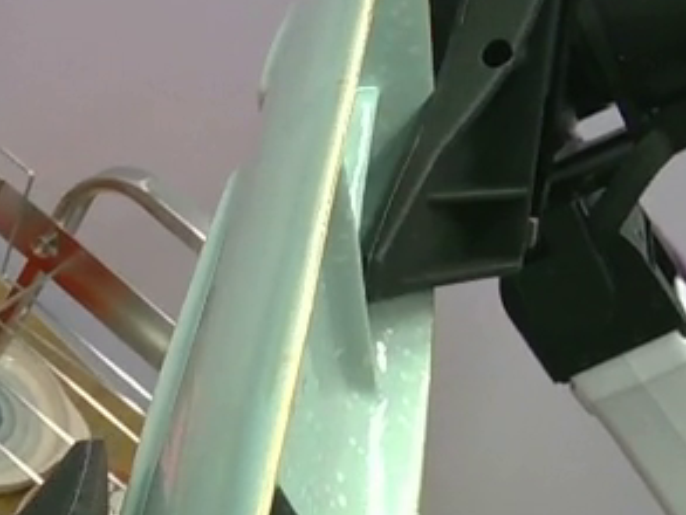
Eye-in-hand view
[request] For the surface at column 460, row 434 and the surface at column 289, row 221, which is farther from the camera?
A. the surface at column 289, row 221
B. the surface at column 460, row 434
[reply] B
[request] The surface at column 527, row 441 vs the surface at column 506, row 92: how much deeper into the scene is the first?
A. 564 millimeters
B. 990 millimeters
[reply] A
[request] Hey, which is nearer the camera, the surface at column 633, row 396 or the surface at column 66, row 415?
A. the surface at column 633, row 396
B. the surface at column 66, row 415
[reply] A
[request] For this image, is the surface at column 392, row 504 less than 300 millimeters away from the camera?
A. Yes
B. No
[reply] A
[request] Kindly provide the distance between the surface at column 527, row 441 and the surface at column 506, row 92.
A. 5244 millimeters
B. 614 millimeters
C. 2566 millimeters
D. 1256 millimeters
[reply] B
